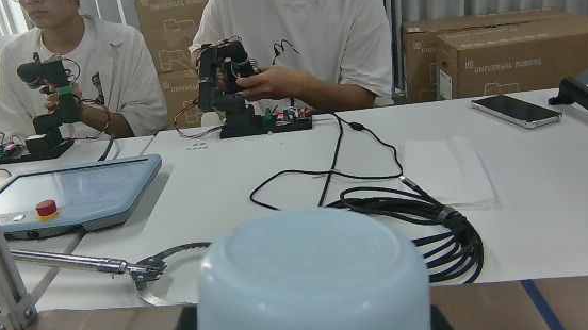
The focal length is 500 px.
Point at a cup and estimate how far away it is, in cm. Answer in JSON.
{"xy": [313, 307], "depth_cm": 10.4}
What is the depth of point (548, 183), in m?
0.713
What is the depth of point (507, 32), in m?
2.617
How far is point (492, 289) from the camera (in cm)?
42.7
